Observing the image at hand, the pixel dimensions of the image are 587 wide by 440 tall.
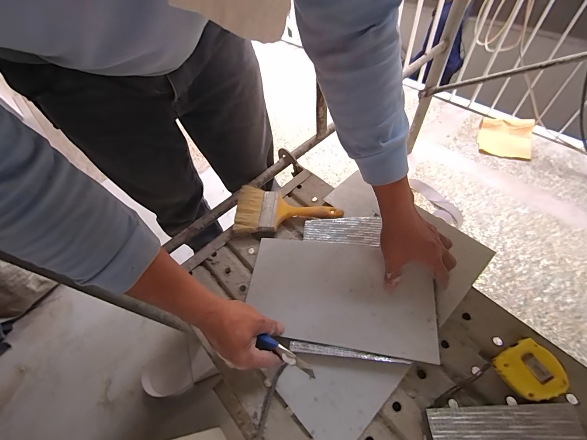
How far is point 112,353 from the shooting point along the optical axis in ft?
3.016

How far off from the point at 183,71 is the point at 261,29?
281 mm

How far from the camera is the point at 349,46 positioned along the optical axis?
28.5cm

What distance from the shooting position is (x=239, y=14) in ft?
0.571

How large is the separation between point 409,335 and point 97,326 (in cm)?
106.2

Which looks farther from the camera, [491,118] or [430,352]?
[491,118]

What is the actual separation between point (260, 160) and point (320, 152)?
77.0 cm

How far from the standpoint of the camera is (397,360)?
0.397 m

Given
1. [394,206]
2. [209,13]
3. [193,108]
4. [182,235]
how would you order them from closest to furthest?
[209,13]
[394,206]
[193,108]
[182,235]

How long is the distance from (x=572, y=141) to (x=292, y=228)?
137.6 centimetres

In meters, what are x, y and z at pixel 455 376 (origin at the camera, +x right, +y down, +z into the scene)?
(0.245, 0.236, 0.409)

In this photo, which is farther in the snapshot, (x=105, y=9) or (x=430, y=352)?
(x=430, y=352)

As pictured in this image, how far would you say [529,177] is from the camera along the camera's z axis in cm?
115.8

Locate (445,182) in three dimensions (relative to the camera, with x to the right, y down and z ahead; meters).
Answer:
(0.684, -0.168, 1.217)

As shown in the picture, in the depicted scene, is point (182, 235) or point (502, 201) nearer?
point (182, 235)

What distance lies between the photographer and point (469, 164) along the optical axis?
122.8 centimetres

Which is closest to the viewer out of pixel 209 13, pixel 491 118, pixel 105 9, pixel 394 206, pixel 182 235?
pixel 209 13

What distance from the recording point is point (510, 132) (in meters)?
1.268

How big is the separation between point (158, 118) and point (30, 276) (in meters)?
0.922

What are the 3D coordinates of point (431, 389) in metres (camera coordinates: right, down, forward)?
(0.204, 0.251, 0.400)

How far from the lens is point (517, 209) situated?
107.6cm

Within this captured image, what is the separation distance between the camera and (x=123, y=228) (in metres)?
0.291

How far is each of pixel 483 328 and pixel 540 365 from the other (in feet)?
0.244
